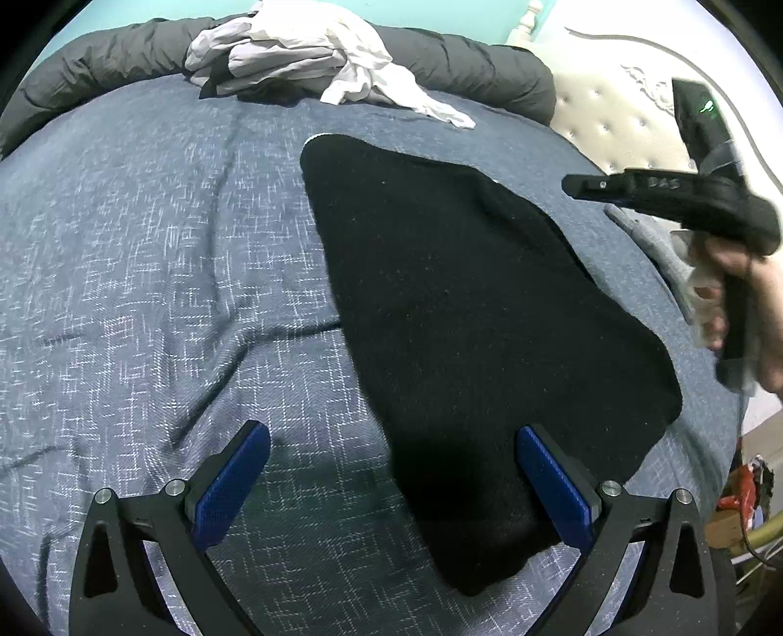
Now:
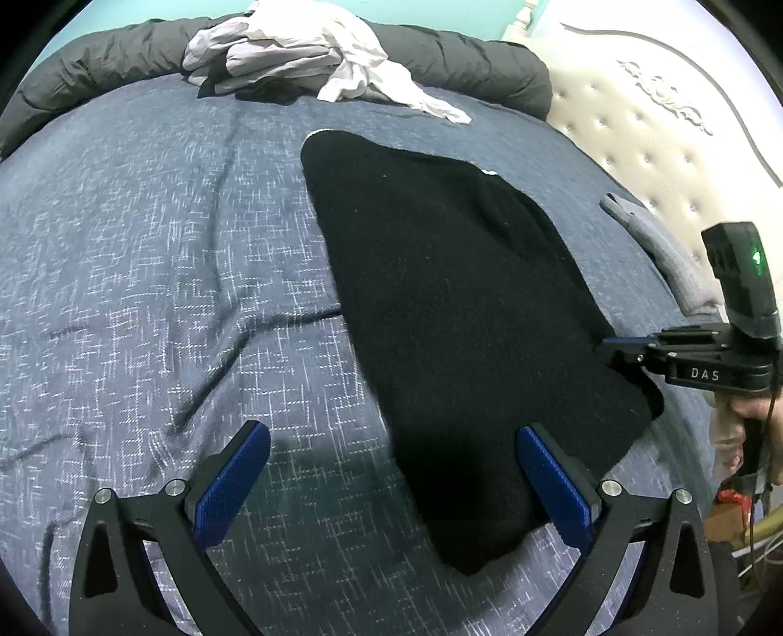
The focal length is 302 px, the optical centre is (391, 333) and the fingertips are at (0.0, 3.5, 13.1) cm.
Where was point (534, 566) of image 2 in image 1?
[537, 583]
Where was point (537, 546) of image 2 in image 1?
[541, 563]
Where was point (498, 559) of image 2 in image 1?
[502, 581]
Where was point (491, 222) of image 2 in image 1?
[498, 231]
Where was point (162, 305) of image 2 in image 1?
[157, 314]
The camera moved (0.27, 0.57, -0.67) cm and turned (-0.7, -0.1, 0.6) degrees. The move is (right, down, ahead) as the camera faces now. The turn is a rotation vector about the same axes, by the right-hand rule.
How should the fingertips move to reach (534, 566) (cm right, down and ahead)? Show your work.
Same point in image 1: (537, 583)
Lens distortion: too large to triangulate
Depth by eye: about 11.9 cm
Right of the camera: about 8.1 cm
Down from the camera: about 13.3 cm
Offset = (right, down, depth) - fingertips = (8.1, 13.3, 11.9) - (0.0, 3.5, 13.1) = (8.1, 9.8, -1.2) cm
Between the fingers? no
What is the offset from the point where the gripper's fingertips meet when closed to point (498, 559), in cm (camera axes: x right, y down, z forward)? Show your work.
Same point in image 1: (502, 581)
Lens distortion: too large to triangulate
Depth by eye: about 11.9 cm
Right of the camera: about 5.7 cm
Down from the camera: about 12.0 cm
Offset = (right, down, depth) - fingertips = (5.7, 12.0, 11.9) - (0.0, 3.5, 13.1) = (5.7, 8.5, -1.2) cm
Between the fingers? no
